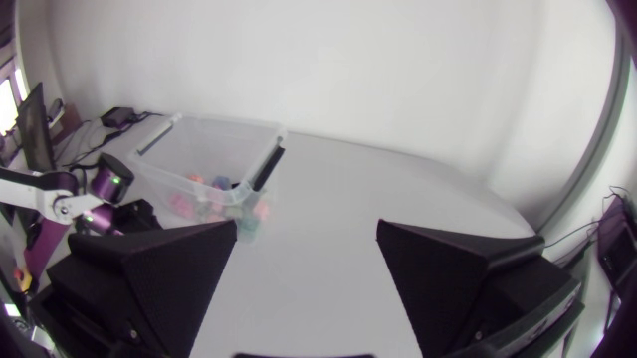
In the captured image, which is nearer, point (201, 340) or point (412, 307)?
point (412, 307)

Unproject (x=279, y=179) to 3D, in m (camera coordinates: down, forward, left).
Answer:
(0.029, 0.550, 0.074)

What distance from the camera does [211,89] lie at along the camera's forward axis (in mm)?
701

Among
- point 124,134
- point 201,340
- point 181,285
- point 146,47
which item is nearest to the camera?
point 181,285

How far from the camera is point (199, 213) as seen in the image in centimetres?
38.8

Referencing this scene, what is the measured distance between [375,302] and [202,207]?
0.338m

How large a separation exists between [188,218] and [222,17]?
0.559 m

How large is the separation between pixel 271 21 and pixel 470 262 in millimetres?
636

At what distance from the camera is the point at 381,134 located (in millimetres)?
636

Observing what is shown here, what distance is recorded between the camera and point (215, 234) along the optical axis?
0.089 m

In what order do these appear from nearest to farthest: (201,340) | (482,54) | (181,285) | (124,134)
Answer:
(181,285) → (201,340) → (482,54) → (124,134)

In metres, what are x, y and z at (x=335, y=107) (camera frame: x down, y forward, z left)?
(-0.170, 0.627, -0.075)

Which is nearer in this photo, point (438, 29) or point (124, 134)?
point (438, 29)

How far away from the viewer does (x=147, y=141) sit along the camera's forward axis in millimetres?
384

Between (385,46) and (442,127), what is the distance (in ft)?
0.909

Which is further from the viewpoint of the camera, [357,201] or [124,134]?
[124,134]

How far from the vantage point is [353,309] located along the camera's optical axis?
12.50 inches

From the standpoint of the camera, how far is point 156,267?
51mm

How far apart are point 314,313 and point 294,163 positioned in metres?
0.381

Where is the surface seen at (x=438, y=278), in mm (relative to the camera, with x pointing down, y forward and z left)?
(37, 60, -43)

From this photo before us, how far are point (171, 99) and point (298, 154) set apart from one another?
0.612 meters

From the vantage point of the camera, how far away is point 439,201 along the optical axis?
0.493 m

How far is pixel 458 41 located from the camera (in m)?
0.395
